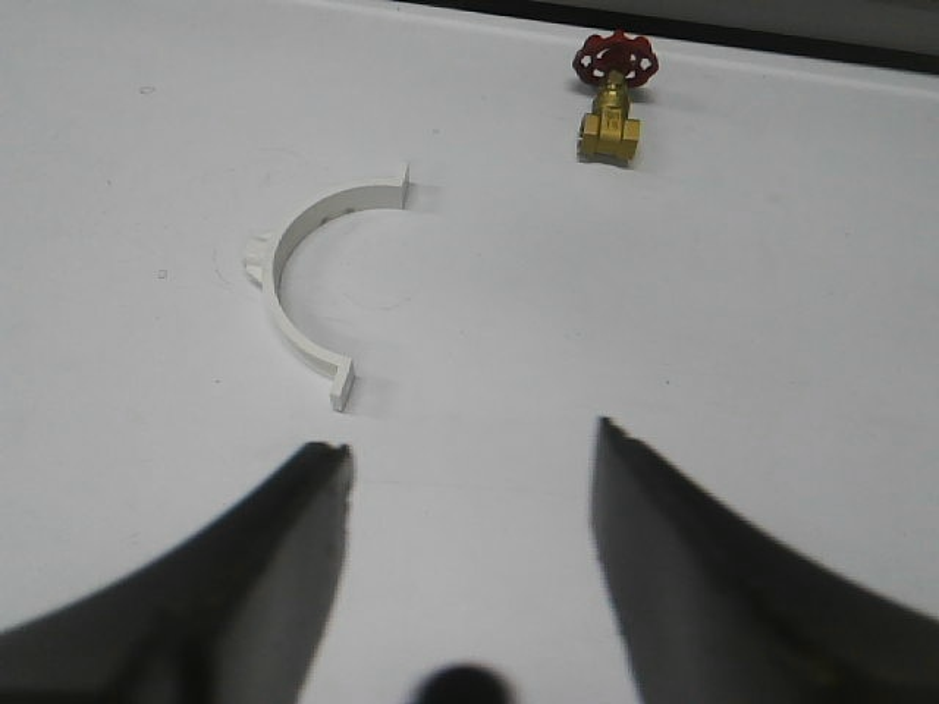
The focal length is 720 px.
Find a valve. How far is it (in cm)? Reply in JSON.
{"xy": [618, 62], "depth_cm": 45.0}
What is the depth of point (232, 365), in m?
0.37
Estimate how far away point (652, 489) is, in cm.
10.0
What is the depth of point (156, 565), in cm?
8.2
